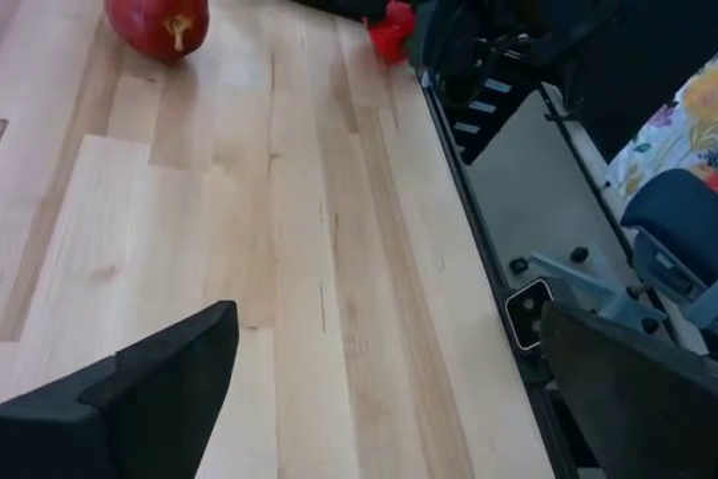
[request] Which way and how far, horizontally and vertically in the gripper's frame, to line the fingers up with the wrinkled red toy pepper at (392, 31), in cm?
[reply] 3.1cm right, 11.4cm up
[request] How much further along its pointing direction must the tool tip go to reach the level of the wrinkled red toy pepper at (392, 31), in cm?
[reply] 42.5cm
